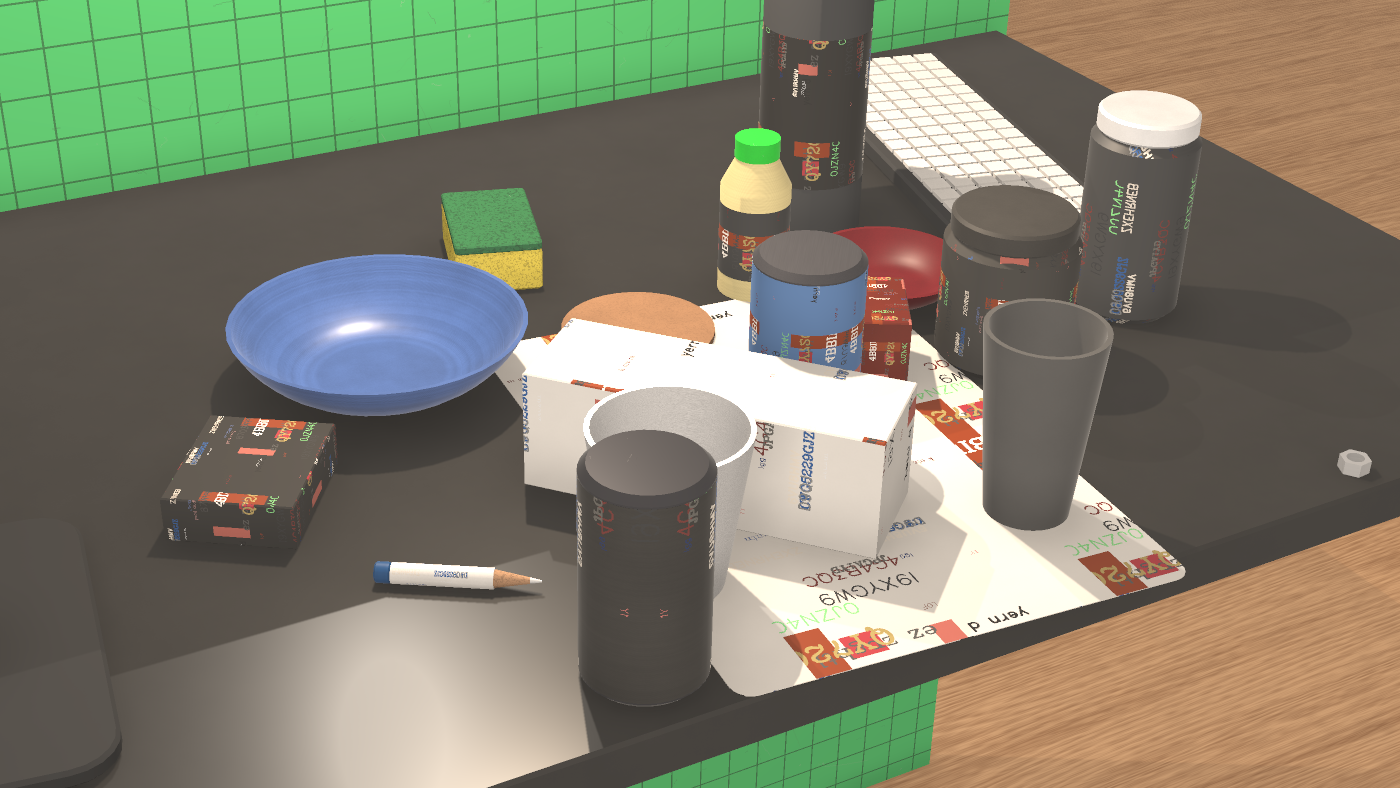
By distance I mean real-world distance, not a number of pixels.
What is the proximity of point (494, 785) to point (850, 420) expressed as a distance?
0.282 meters

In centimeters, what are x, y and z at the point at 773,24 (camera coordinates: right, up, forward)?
(5.0, 25.2, 136.0)

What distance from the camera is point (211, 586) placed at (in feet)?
3.431

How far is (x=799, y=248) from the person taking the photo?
1.133 metres

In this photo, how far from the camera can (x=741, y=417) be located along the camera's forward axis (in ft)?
3.388

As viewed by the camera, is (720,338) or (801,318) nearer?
(801,318)

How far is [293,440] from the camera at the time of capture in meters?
1.122

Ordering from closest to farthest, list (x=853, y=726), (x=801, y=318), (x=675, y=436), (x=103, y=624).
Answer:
(x=675, y=436) < (x=103, y=624) < (x=801, y=318) < (x=853, y=726)

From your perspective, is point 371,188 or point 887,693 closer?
point 887,693

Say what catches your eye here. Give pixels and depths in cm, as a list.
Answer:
- nut [1354, 463]: 116.3 cm
- marker [446, 575]: 104.3 cm

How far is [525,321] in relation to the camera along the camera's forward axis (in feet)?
4.006

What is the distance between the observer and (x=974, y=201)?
1.244 meters

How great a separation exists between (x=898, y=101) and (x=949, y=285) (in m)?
0.410

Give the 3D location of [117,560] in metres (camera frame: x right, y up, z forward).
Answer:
(-0.311, -0.089, 1.064)

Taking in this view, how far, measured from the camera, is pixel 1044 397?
3.466ft

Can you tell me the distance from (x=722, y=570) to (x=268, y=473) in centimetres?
25.8

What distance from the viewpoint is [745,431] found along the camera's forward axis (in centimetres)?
102.8

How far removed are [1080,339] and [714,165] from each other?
50.3 cm
